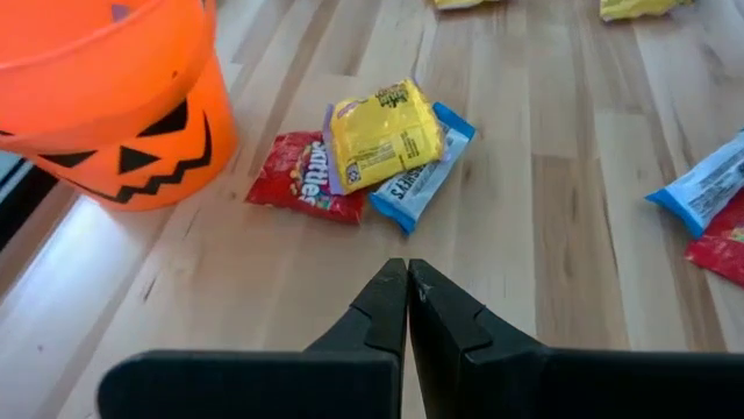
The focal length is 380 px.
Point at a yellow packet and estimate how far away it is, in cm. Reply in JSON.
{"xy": [384, 132], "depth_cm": 23.8}
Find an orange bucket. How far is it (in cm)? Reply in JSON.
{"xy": [117, 118], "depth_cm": 17.5}
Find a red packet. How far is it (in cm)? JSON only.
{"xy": [291, 186], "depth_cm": 23.0}
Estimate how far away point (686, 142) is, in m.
0.248
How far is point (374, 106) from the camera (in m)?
0.247
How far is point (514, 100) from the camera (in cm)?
27.9
